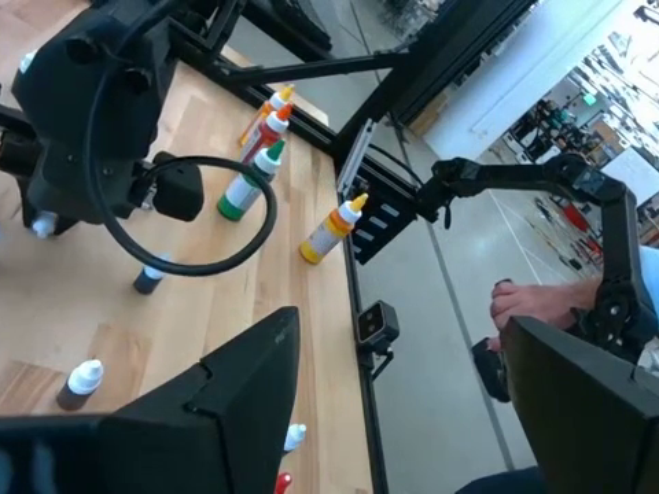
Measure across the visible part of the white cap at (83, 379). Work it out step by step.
True span ≈ 2.5 cm
Edges: (72, 391), (101, 362)
Span in the image = √((101 − 72)² + (391 − 362)²) = 41 px
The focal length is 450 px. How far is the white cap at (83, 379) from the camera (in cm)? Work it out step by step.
Distance = focal length × true span ÷ span in the image = 450 × 2.5 ÷ 41 = 27.4 cm
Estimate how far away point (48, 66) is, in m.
0.206
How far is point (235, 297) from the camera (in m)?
0.440
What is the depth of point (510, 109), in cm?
357.1
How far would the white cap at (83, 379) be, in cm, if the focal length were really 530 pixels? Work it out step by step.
Distance = focal length × true span ÷ span in the image = 530 × 2.5 ÷ 41 = 32.3 cm
